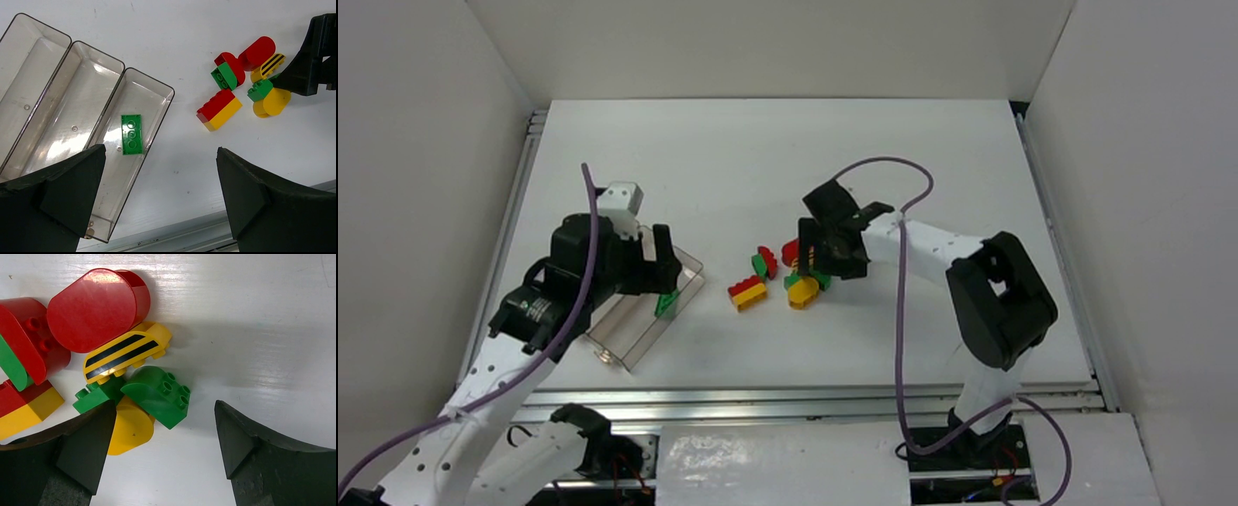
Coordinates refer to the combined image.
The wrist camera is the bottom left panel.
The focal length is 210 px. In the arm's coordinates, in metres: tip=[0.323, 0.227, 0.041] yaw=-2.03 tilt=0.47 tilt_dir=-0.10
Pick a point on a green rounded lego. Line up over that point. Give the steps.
Green rounded lego: at (157, 396)
Where the gripper would land: (164, 405)
Offset right in the picture ≈ -0.004 m
Offset up in the picture ≈ 0.010 m
Picture right, in the arm's axes = (cos(yaw), sin(yaw)) = (cos(-2.03), sin(-2.03)) = (-0.443, -0.896)
Picture up, in the arm's axes = (-sin(yaw), cos(yaw)) = (0.896, -0.443)
Move = offset right × picture right + offset up × picture up = -0.004 × (-0.443, -0.896) + 0.010 × (0.896, -0.443) = (0.011, -0.001) m
Target = tip + move = (0.323, 0.227) + (0.011, -0.001) = (0.334, 0.226) m
Distance to move = √(0.011² + (-0.001)²) = 0.011 m
Lined up before the move (within 0.02 m)? 0.011 < 0.02, so yes
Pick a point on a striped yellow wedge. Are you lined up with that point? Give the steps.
Striped yellow wedge: at (123, 354)
Where the gripper would land: (164, 405)
Offset right in the picture ≈ -0.025 m
Offset up in the picture ≈ 0.039 m
Picture right, in the arm's axes = (cos(yaw), sin(yaw)) = (cos(-2.03), sin(-2.03)) = (-0.443, -0.896)
Picture up, in the arm's axes = (-sin(yaw), cos(yaw)) = (0.896, -0.443)
Move = offset right × picture right + offset up × picture up = -0.025 × (-0.443, -0.896) + 0.039 × (0.896, -0.443) = (0.046, 0.005) m
Target = tip + move = (0.323, 0.227) + (0.046, 0.005) = (0.369, 0.232) m
Distance to move = √(0.046² + 0.005²) = 0.046 m
Lined up (within 0.02 m)? 0.046 ≥ 0.02, so no
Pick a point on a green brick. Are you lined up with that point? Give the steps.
Green brick: at (94, 397)
Where the gripper would land: (164, 405)
Offset right in the picture ≈ -0.051 m
Offset up in the picture ≈ 0.005 m
Picture right, in the arm's axes = (cos(yaw), sin(yaw)) = (cos(-2.03), sin(-2.03)) = (-0.443, -0.896)
Picture up, in the arm's axes = (-sin(yaw), cos(yaw)) = (0.896, -0.443)
Move = offset right × picture right + offset up × picture up = -0.051 × (-0.443, -0.896) + 0.005 × (0.896, -0.443) = (0.027, 0.043) m
Target = tip + move = (0.323, 0.227) + (0.027, 0.043) = (0.350, 0.270) m
Distance to move = √(0.027² + 0.043²) = 0.051 m
Lined up (within 0.02 m)? 0.051 ≥ 0.02, so no
